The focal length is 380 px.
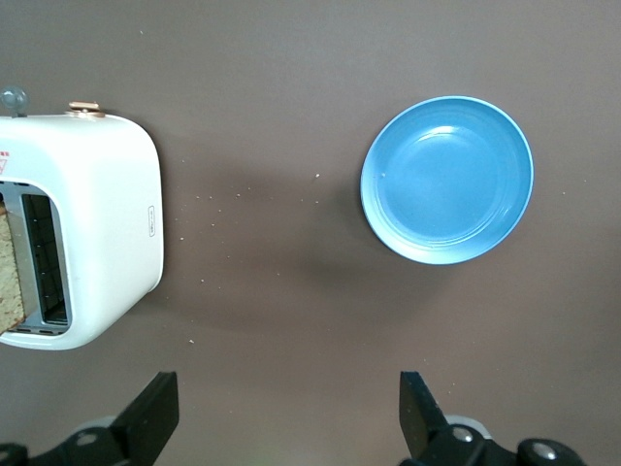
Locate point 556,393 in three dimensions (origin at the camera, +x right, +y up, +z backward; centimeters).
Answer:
(35.7, -23.1, -54.8)

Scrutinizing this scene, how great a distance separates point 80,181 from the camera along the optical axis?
1.059 feet

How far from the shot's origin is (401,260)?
0.497 m

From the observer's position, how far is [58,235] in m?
0.333

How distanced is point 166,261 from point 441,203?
370 millimetres

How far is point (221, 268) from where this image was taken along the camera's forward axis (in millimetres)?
511

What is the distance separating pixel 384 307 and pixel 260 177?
24.2cm

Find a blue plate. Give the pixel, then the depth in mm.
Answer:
[445, 179], 454 mm

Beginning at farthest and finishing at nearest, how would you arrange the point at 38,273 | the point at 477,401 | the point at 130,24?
the point at 477,401 > the point at 130,24 > the point at 38,273

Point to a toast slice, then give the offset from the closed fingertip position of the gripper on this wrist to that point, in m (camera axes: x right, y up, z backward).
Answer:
(11, 276), offset (-0.268, 0.026, -0.179)

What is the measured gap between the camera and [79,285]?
345 mm

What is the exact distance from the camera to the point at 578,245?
18.87 inches

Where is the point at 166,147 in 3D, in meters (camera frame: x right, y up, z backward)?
(-0.183, 0.111, -0.464)

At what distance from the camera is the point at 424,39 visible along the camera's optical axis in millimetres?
416

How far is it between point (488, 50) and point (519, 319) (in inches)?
13.72

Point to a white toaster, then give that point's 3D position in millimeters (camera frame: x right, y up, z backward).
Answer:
(98, 223), at (-199, 12, -345)

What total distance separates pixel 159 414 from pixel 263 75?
0.392 metres

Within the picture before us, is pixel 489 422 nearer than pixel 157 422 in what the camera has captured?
No

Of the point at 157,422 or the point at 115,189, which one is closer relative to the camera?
the point at 157,422

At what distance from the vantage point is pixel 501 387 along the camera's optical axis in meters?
0.550
